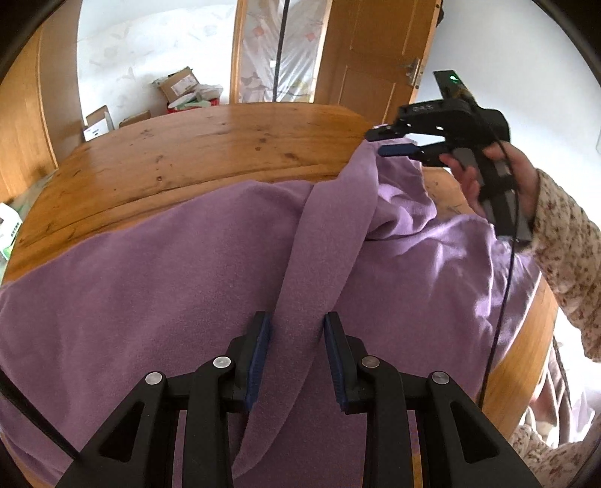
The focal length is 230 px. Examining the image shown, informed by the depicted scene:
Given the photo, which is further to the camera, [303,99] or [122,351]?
[303,99]

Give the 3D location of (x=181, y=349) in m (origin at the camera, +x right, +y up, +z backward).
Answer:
(-0.068, -0.053, -0.113)

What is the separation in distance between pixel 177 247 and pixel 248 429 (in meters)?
0.13

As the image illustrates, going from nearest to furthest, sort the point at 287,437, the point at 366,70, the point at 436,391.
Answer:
1. the point at 436,391
2. the point at 287,437
3. the point at 366,70

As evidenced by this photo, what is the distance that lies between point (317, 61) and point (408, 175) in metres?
1.94

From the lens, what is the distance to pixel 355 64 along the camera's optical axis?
1.13 meters

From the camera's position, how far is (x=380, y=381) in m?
0.07

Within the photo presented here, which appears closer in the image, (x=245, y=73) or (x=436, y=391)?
(x=436, y=391)

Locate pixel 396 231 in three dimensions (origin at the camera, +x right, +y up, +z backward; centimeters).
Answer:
(8.5, 2.3, -19.1)

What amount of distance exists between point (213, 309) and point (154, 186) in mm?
194

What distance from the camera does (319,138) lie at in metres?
0.37

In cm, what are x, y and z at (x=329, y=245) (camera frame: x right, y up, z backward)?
(1.9, 0.8, -14.7)

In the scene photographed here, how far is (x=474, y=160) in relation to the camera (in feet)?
0.58

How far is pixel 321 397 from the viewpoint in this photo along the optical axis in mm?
114

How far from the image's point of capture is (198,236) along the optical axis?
0.16m

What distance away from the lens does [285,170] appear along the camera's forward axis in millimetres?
274

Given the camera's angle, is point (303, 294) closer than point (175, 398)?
No

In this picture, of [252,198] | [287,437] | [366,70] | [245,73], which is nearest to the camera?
[287,437]

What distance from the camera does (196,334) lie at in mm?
119

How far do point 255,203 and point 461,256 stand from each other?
0.22 meters

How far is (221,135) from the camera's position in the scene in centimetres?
33.5

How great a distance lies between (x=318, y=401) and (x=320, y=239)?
0.326 feet

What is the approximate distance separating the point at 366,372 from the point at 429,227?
203mm
